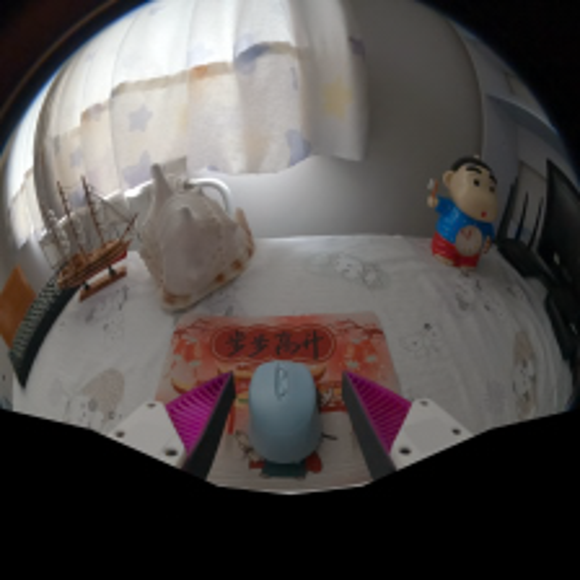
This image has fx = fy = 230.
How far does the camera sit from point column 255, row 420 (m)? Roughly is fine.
0.16 meters
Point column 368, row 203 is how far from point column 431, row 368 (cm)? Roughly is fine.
50 centimeters
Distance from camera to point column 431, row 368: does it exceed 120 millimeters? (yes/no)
yes
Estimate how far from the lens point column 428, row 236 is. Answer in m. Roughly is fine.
0.65 meters
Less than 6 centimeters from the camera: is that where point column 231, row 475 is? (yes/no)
no
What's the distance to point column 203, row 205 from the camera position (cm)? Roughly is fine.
28 centimeters
